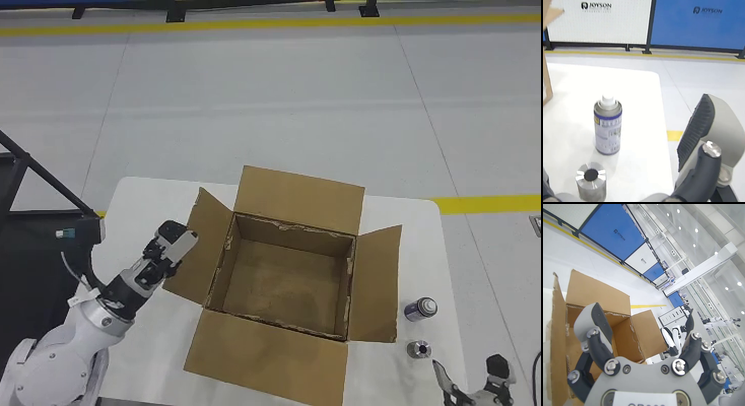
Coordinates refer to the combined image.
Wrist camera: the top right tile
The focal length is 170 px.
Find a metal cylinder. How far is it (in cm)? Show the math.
Position in the image: (591, 183)
Opposite edges: (577, 183), (606, 183)
Span in pixels = 606 − 577 = 29 px
Physical span ≈ 3.4 cm
Depth = focal length × physical span ÷ span in pixels = 170 × 3.4 ÷ 29 = 19.9 cm
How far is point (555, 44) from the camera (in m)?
2.497
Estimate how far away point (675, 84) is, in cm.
170.8
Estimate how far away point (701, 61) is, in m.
2.220
